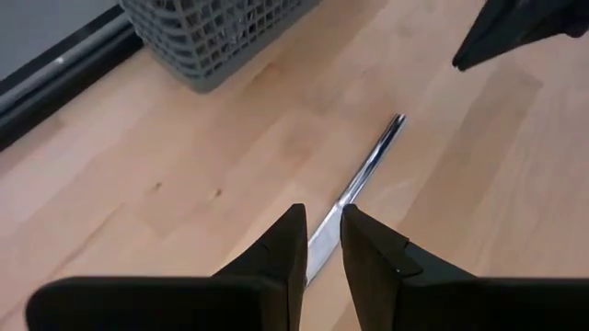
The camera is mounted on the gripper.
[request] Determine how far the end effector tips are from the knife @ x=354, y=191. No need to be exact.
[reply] 15 cm
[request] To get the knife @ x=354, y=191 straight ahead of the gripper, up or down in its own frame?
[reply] down
